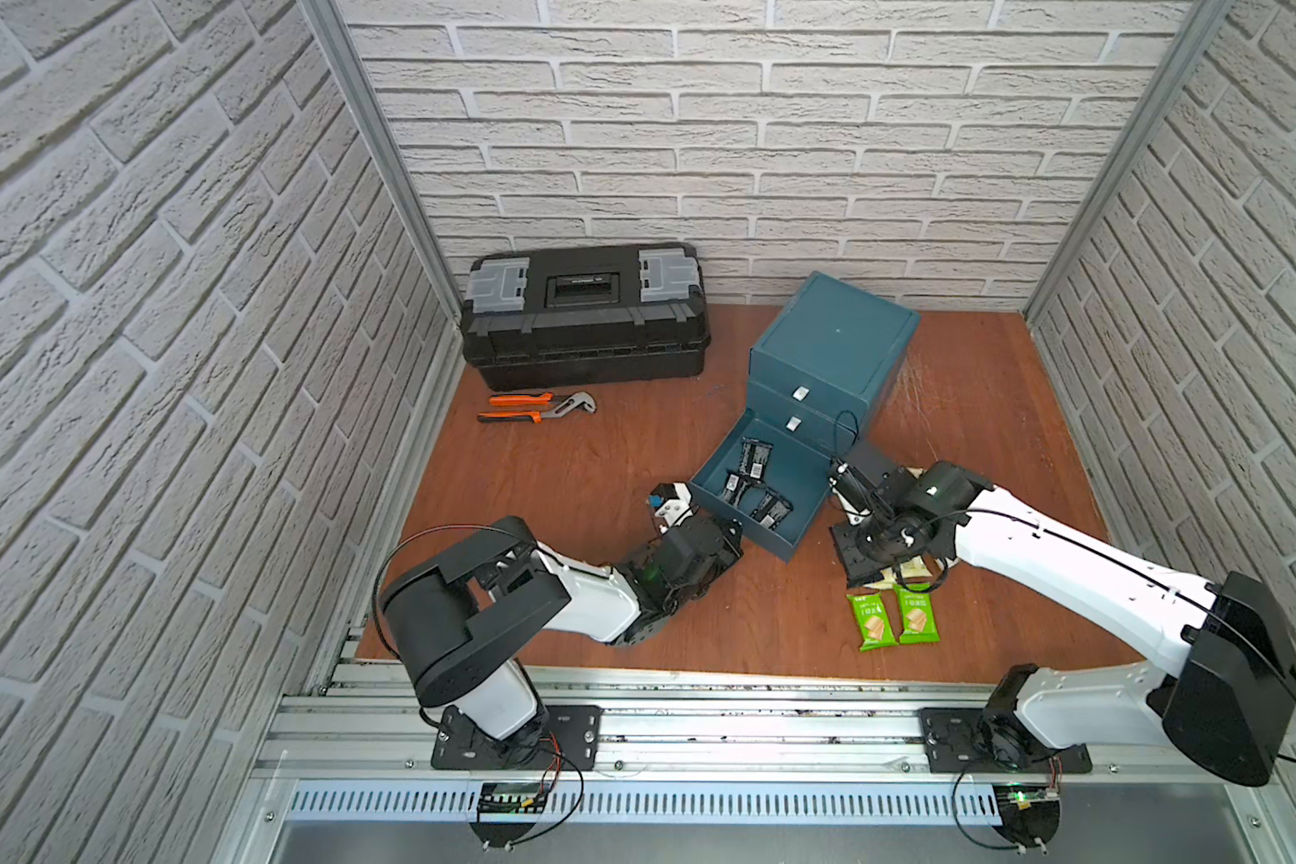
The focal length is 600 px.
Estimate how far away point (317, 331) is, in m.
0.84
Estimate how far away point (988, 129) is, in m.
0.97
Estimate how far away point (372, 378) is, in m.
0.98
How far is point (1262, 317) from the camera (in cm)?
74.2
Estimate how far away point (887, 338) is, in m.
0.90
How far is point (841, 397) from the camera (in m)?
0.83
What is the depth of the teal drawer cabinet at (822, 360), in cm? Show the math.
Edges: (789, 430), (856, 289)
Actual span ≈ 24.5 cm
Span in pixels = sqrt((856 - 789)^2 + (430 - 289)^2) = 156 px
Distance from the camera = focal length * actual span / span in pixels = 600 * 24.5 / 156 = 94.2 cm
